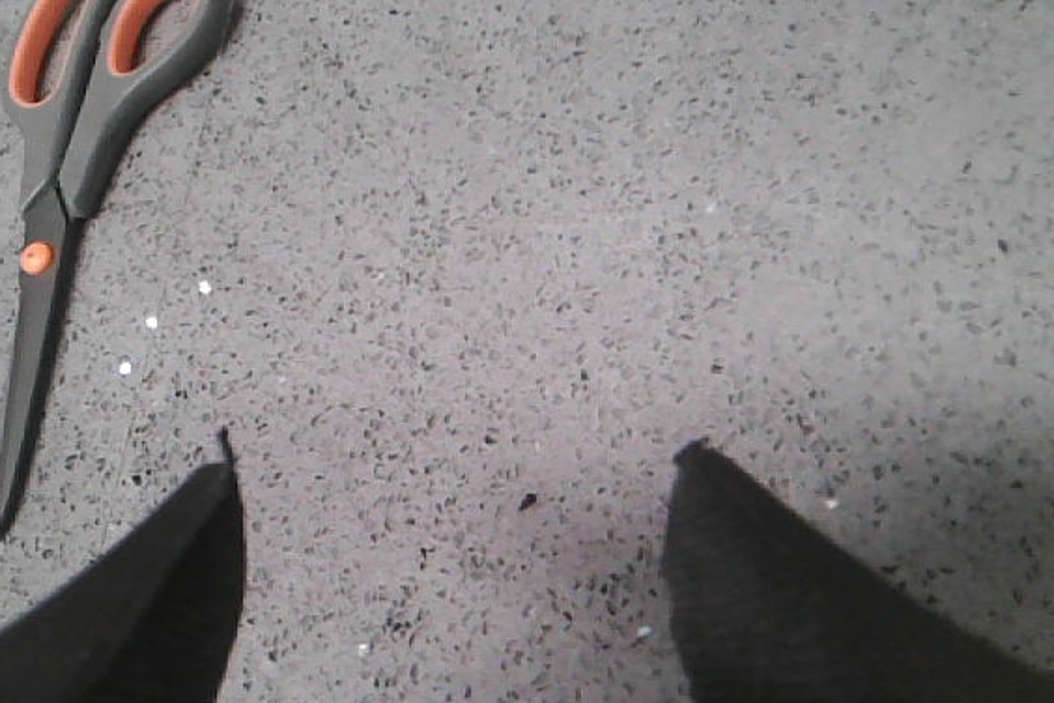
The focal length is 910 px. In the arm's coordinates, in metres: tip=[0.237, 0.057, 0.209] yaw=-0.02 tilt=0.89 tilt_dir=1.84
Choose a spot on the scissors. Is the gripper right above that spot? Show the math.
Scissors: at (79, 126)
Spot straight below the gripper: (621, 612)
Error right in the image ≈ -0.153 m
Error up in the image ≈ 0.155 m
Image right, in the arm's axes = (cos(yaw), sin(yaw)) = (cos(-0.02), sin(-0.02)) = (1.000, -0.020)
Image up, in the arm's axes = (-sin(yaw), cos(yaw)) = (0.020, 1.000)
Move = error right × image right + error up × image up = -0.153 × (1.000, -0.020) + 0.155 × (0.020, 1.000) = (-0.150, 0.158) m
New position = tip + move = (0.237, 0.057) + (-0.150, 0.158) = (0.087, 0.215) m
Length of the move = √((-0.150)² + 0.158²) = 0.218 m
Lined up (within 0.02 m)? 0.218 ≥ 0.02, so no
